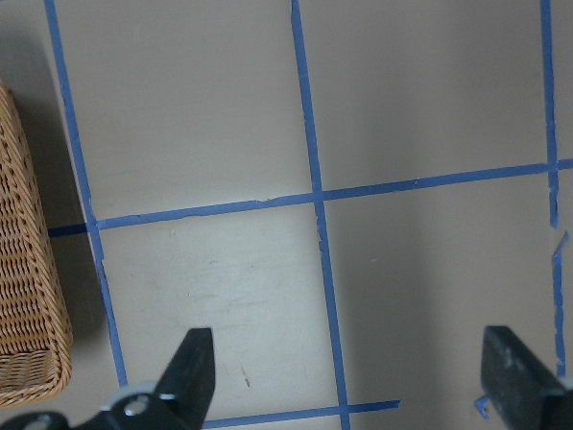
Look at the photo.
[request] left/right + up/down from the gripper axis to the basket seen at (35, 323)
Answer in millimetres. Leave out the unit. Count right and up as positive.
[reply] (-308, -121)
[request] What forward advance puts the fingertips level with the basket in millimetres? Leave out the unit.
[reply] 279
